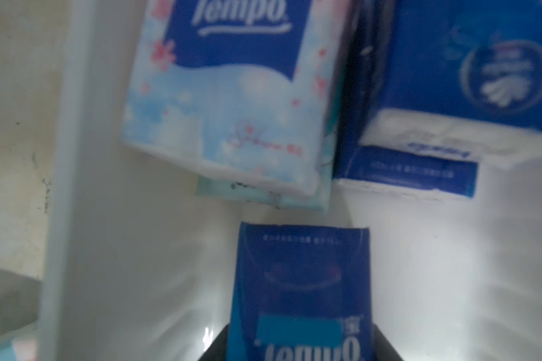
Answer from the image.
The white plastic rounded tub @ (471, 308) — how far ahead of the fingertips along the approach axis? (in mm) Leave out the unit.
19
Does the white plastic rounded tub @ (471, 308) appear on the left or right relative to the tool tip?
right
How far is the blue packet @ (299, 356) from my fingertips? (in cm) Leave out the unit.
3.1
